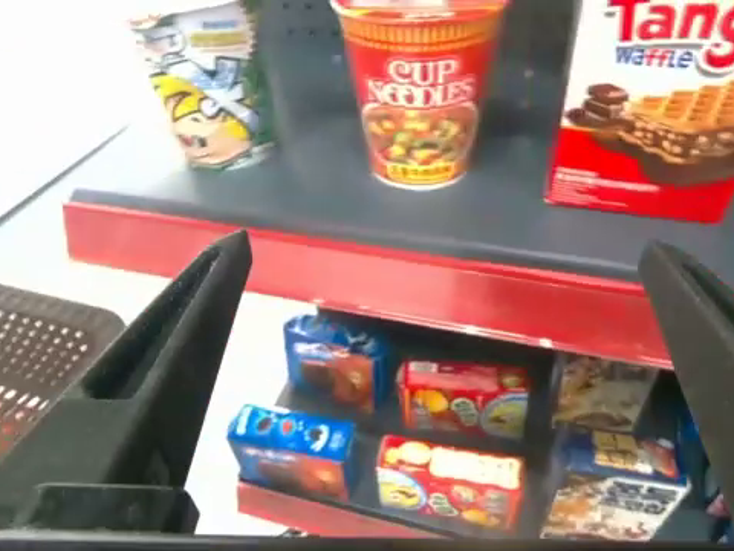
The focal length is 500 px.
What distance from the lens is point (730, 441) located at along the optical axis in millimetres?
85

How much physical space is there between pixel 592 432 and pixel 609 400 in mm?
146

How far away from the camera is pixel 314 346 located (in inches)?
24.58

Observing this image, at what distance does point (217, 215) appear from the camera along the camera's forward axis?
0.304m

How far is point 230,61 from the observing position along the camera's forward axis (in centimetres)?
29.8

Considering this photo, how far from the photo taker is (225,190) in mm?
321

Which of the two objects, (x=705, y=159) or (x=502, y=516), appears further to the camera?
(x=502, y=516)

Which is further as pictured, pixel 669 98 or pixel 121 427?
pixel 669 98

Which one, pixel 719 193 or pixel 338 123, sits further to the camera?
pixel 338 123

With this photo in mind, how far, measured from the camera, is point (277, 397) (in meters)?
0.686

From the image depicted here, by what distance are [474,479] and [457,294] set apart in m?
0.311

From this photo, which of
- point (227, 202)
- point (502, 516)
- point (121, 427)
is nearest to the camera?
point (121, 427)

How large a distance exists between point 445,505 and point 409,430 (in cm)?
11.9

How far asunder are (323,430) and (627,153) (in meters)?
0.426

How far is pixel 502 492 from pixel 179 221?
0.398 m

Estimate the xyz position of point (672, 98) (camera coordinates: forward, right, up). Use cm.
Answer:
(23.0, 14.8, 8.5)

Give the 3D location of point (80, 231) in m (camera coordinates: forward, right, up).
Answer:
(0.333, -0.181, 0.028)

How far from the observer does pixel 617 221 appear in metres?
0.273

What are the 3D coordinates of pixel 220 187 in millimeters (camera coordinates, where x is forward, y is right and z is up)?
(325, -90, 55)

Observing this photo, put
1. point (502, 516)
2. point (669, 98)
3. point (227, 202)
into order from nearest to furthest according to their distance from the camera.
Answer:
point (669, 98), point (227, 202), point (502, 516)

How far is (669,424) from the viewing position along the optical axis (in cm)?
57.5

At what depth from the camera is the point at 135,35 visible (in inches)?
11.15

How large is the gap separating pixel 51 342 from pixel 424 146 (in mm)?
289
